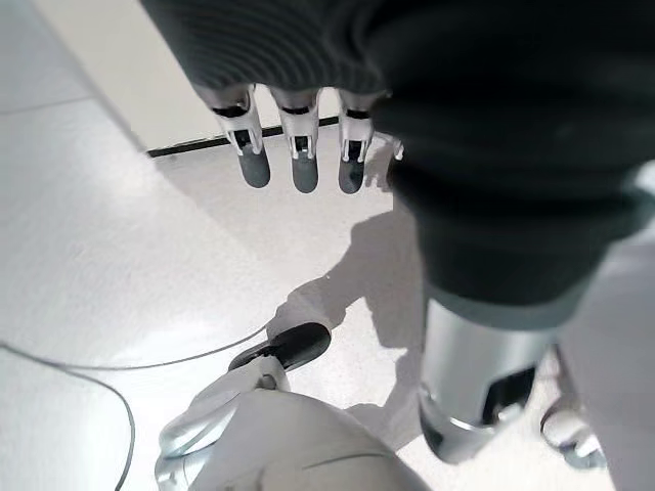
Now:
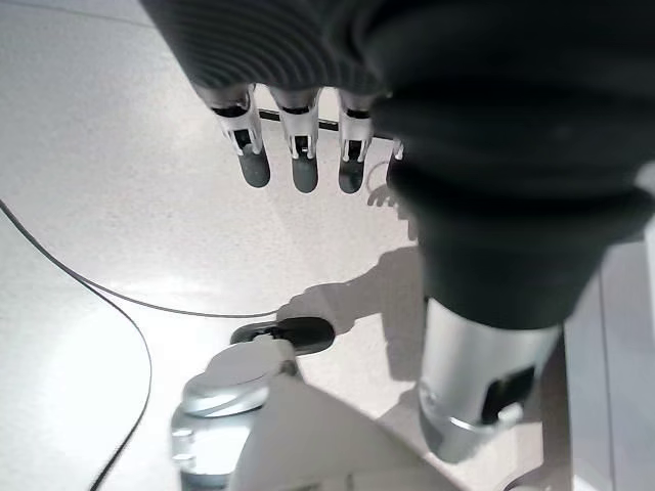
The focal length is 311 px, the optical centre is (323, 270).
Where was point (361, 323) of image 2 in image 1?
[353, 310]
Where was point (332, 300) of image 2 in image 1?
[315, 299]
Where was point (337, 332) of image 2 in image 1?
[331, 330]
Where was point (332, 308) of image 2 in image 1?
[318, 307]
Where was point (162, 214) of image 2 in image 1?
[121, 277]
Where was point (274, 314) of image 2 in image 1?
[264, 332]
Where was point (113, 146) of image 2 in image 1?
[51, 230]
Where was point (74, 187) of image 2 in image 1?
[27, 283]
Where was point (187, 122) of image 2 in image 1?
[115, 181]
